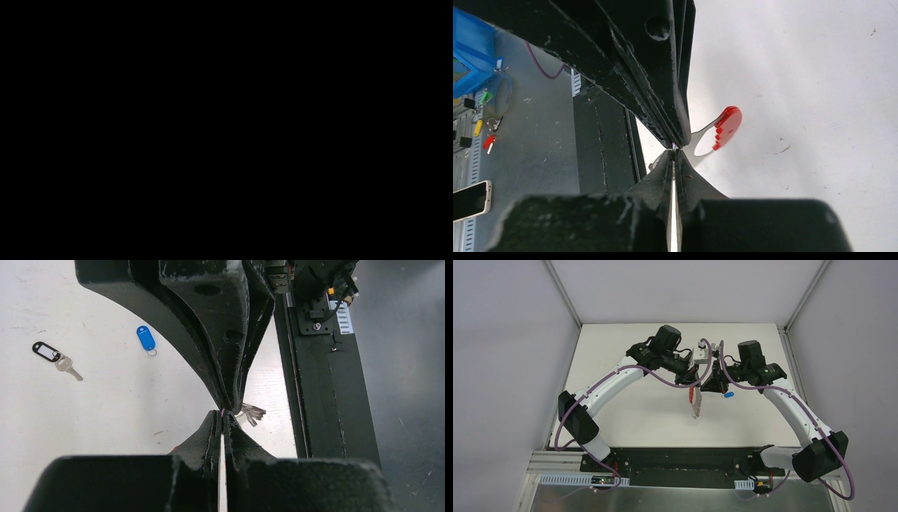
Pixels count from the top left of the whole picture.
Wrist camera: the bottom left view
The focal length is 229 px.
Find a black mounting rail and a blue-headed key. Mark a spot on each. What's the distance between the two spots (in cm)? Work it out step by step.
Black mounting rail: at (325, 365), depth ≈ 43.3 cm
Blue-headed key: at (146, 337), depth ≈ 39.9 cm
Offset across the image ≈ 33.3 cm
Depth offset = 43.3 − 39.9 = 3.4 cm
Total distance = √(offset across the image² + depth offset²) = √(33.3² + 3.4²) = 33.5 cm
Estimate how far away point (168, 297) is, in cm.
7.8
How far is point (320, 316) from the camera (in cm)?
43.5
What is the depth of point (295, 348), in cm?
43.4
